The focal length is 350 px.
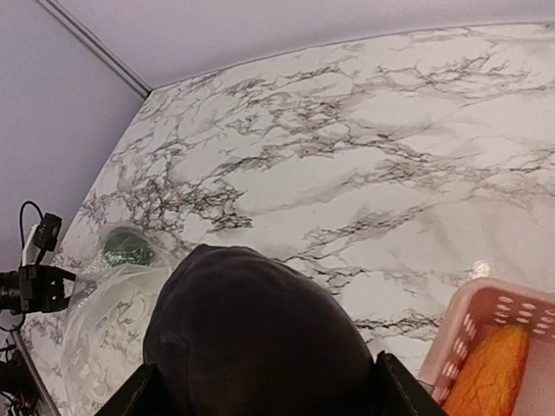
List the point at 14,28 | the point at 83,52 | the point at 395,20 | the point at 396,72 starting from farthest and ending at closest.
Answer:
the point at 83,52
the point at 14,28
the point at 395,20
the point at 396,72

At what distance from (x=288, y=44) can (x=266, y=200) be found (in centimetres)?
32.2

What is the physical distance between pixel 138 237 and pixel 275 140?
231mm

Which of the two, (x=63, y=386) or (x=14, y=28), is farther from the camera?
(x=14, y=28)

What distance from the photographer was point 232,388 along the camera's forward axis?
7.2 cm

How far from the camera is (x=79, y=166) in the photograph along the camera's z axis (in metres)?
0.798

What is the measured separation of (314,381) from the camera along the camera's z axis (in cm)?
7.7

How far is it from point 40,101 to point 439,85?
2.771 feet

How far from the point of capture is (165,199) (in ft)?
1.762

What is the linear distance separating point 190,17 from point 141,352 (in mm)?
588

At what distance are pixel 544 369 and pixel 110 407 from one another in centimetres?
25.6

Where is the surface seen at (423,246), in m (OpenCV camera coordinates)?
(0.125, 0.033, 0.283)

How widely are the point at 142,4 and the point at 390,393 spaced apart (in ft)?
2.513

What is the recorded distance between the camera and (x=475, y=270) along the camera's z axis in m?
0.247

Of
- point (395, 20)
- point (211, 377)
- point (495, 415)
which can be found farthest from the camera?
point (395, 20)

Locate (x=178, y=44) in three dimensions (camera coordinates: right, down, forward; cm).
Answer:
(-21.3, -35.7, 68.9)

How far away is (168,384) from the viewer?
76mm

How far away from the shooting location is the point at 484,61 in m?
0.337

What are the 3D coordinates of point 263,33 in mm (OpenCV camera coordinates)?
(-22, -311, 575)

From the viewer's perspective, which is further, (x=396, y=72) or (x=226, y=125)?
(x=226, y=125)

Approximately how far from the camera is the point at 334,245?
333 mm

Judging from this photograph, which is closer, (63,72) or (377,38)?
(377,38)

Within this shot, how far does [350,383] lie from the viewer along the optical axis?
0.265 ft
